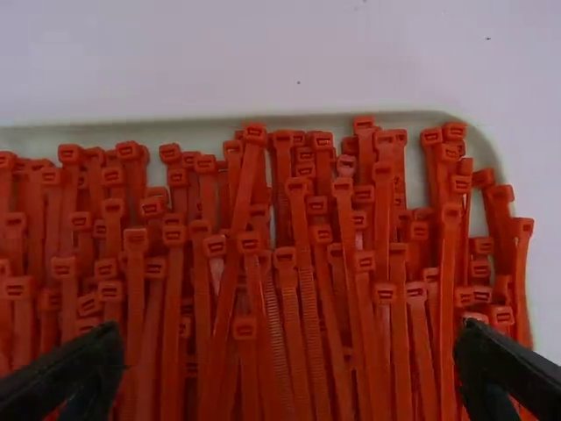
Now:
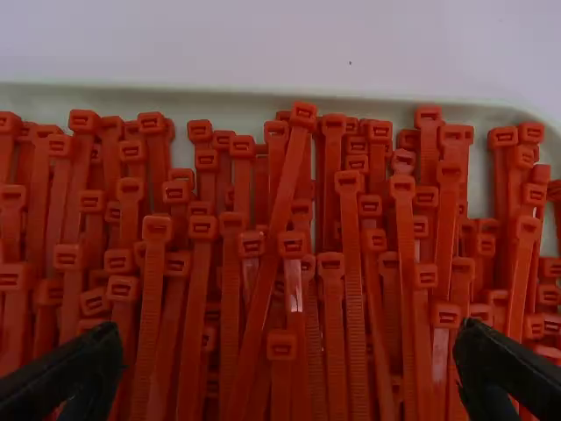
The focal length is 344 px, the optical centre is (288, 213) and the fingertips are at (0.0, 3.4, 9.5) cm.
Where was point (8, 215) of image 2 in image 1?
[12, 237]
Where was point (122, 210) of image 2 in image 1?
[107, 226]
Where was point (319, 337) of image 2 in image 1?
[279, 319]
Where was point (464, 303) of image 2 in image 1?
[400, 281]
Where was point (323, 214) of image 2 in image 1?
[279, 215]
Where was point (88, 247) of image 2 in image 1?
[80, 259]
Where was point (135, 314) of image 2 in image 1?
[123, 312]
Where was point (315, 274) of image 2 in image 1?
[271, 267]
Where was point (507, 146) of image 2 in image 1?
[435, 145]
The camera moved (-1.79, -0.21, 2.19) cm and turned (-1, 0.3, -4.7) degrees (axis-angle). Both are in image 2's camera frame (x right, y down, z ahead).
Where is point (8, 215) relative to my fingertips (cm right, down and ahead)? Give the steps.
Match in image 1: (12, 237)
Lens distortion: small
With the camera's turn undone = (12, 237) rotated by (1, -0.3, 4.7) degrees = (8, 208)
Shift in y = 208 - 215 = -7 px, too small to triangulate
Estimated depth: about 11.8 cm
Right of the camera = (x - centre x) * depth / focal length = (8 - 288) * 11.8 / 344 = -9.6 cm
Down from the camera = (y - centre y) * depth / focal length = (215 - 213) * 11.8 / 344 = 0.1 cm
Offset = (right, down, depth) - fingertips = (-9.6, 0.1, 11.8) - (0.0, 3.4, 9.5) = (-9.6, -3.3, 2.3) cm
Between the fingers? no
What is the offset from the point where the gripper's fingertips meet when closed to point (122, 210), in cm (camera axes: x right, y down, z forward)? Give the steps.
Match in image 1: (107, 226)
Lens distortion: small
With the camera's turn undone = (107, 226) rotated by (1, -0.3, 4.7) degrees = (105, 205)
Shift in x = 105 - 122 = -17 px
Pixels from centre = 105 - 288 = -183 px
Depth = (focal length * move right - pixels from centre * move ahead) / shift = (344 * (-1.79) - (-183) * 2.19) / (-17) = (-615.76 - (-400.77)) / (-17) = -214.99 / (-17) = 12.6 cm
Right of the camera = (x - centre x) * depth / focal length = (122 - 288) * 12.6 / 344 = -6.1 cm
Down from the camera = (y - centre y) * depth / focal length = (210 - 213) * 12.6 / 344 = -0.1 cm
Offset = (right, down, depth) - fingertips = (-6.1, -0.1, 12.6) - (0.0, 3.4, 9.5) = (-6.1, -3.5, 3.1) cm
Between the fingers? no
